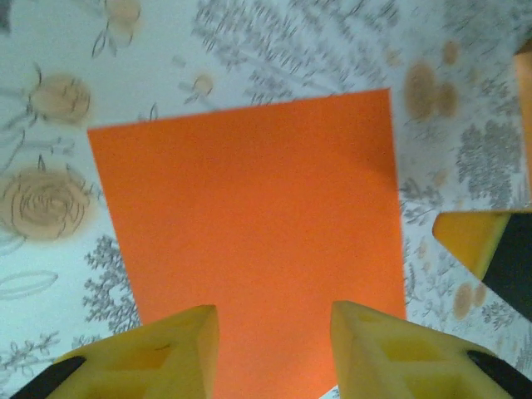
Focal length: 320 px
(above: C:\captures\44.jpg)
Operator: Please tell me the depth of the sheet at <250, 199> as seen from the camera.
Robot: 6.8 inches
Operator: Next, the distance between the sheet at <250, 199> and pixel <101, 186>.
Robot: 2.8 inches
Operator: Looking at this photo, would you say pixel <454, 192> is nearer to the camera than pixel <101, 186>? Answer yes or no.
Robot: no
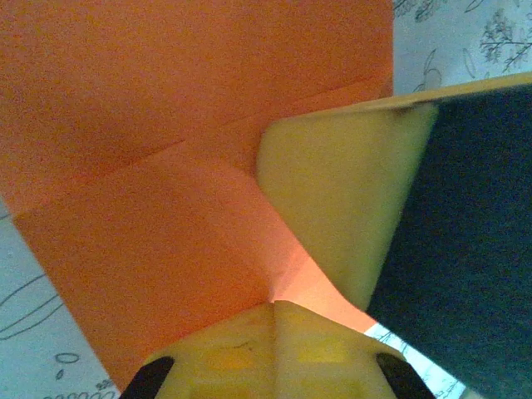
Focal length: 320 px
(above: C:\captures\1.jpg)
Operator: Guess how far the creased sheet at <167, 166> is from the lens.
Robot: 2.6 inches
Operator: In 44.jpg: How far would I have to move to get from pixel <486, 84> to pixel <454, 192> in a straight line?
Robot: 4.5 inches
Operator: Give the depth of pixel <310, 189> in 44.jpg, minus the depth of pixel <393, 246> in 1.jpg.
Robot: 5.7 inches
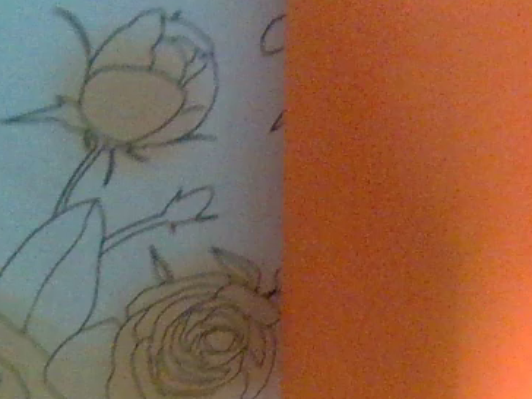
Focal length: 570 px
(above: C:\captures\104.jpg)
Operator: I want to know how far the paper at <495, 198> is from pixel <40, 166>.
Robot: 2.7 inches
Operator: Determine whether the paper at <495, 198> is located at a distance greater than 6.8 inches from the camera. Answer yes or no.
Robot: no
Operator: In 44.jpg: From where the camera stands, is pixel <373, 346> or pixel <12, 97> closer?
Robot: pixel <373, 346>
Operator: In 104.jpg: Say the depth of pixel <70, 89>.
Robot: 3.0 inches
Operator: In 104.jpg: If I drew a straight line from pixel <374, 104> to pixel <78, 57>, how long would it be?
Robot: 1.6 inches
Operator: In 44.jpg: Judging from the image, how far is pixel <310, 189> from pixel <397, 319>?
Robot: 4.9 inches
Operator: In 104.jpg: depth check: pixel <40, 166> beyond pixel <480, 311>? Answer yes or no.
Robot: no
